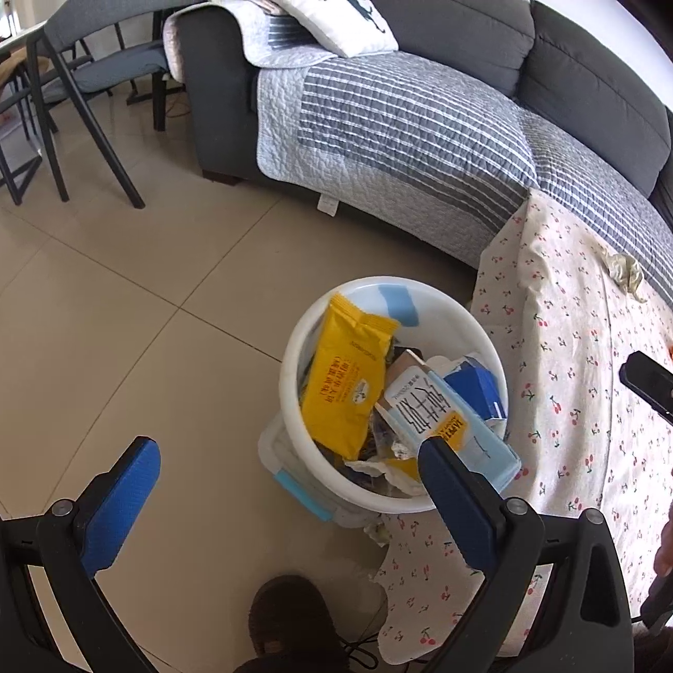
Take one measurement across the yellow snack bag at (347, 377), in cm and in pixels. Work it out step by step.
True size: about 5.5 cm
Opposite edges: (311, 368), (383, 387)
Apparent size = sqrt((383 - 311)^2 + (387 - 368)^2) = 74 px
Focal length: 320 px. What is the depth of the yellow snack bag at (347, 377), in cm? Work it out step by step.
Distance from the camera = focal length * true size / apparent size = 320 * 5.5 / 74 = 23.8 cm
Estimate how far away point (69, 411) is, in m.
0.500
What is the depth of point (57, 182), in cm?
71.8
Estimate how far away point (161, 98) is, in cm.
88.4
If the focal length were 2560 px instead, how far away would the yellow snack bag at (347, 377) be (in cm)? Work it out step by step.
Distance from the camera = focal length * true size / apparent size = 2560 * 5.5 / 74 = 190.3 cm
